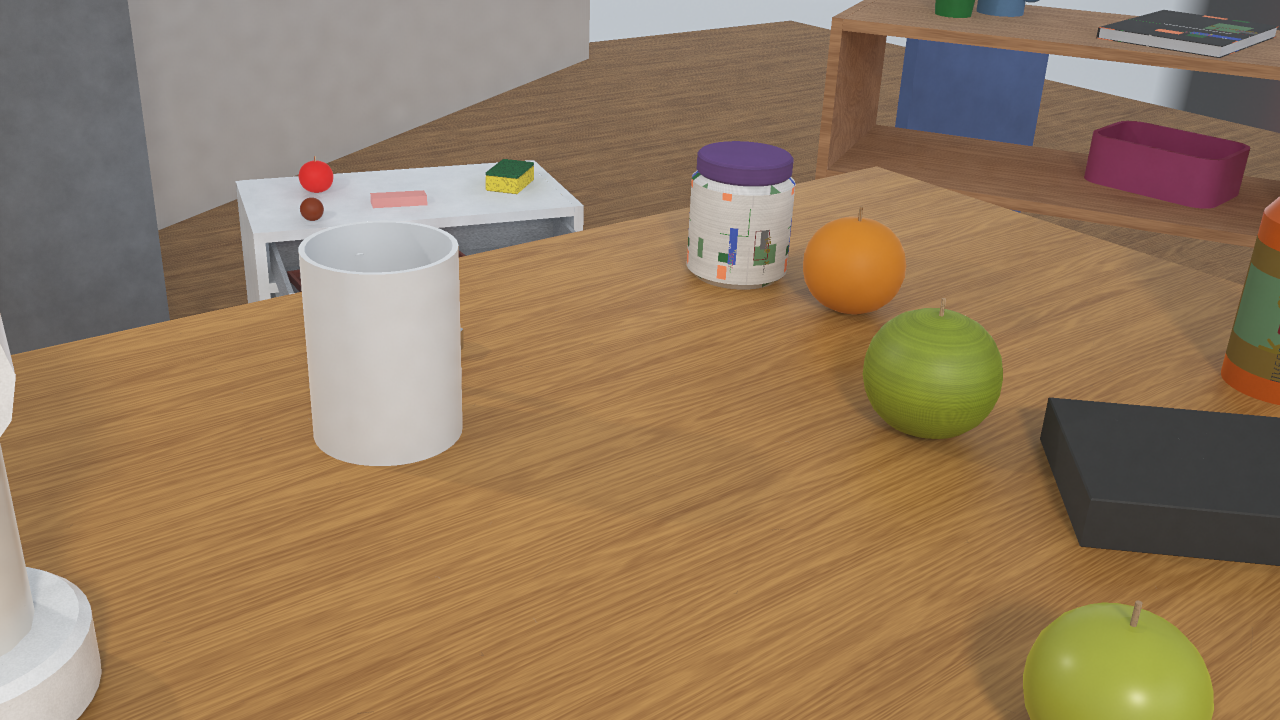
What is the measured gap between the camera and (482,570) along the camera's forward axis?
576mm

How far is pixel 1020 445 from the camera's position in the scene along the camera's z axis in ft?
2.329

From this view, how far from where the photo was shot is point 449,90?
4.628 m

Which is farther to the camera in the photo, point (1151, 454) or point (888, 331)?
point (888, 331)

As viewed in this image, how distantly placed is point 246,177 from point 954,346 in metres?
3.331

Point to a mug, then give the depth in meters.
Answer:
(383, 340), 0.628 meters

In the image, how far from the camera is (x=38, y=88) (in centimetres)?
220.5

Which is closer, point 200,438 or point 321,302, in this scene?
point 321,302

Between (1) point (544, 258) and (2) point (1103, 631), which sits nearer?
(2) point (1103, 631)

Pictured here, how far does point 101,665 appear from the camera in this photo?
50.5cm

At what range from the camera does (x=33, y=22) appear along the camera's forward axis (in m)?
2.161

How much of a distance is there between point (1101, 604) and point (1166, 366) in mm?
396

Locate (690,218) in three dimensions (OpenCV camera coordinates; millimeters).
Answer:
(38, -106, 916)

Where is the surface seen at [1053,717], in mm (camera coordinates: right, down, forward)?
(153, 132, 453)

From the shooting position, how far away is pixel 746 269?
89.9cm

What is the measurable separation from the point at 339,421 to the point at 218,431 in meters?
0.083

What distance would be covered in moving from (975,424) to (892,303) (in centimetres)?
22.2

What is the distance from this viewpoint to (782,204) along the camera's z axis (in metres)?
0.889
